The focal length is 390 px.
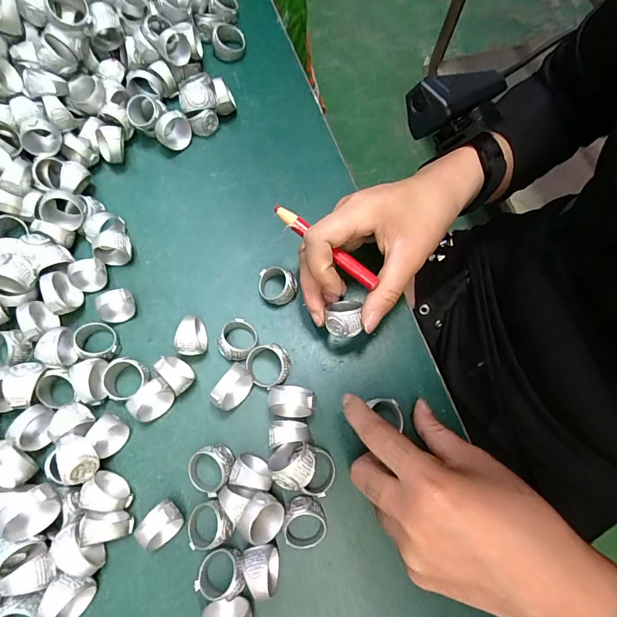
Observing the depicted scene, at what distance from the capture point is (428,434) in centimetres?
22.4

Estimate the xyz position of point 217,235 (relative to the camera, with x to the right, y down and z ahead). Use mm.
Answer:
(-67, -54, 292)

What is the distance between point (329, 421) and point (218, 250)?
0.144m

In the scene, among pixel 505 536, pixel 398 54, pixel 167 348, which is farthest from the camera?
pixel 398 54

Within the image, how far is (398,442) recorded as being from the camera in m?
0.188

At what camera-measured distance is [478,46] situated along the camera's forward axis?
4.624ft

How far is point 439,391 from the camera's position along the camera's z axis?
0.256m

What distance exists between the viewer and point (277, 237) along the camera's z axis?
289 mm

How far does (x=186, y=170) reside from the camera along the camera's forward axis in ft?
1.004

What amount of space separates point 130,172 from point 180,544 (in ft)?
0.857

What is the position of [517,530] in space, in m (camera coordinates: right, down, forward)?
(0.089, 0.095, 0.168)

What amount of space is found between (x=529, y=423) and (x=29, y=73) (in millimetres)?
453

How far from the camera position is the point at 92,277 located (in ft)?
0.892

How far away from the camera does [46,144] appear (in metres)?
0.281

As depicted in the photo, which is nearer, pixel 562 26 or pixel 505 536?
pixel 505 536

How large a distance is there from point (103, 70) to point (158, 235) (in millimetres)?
140

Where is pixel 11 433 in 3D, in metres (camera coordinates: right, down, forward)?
(-0.167, 0.070, 0.221)

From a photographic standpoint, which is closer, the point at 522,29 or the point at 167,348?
the point at 167,348

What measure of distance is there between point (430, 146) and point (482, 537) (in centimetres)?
120.4

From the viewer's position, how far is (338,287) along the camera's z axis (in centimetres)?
23.0

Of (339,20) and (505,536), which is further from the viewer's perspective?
(339,20)

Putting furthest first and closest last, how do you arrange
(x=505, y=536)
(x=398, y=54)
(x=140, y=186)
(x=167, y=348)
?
(x=398, y=54), (x=140, y=186), (x=167, y=348), (x=505, y=536)

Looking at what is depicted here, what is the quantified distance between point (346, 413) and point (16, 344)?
0.687ft
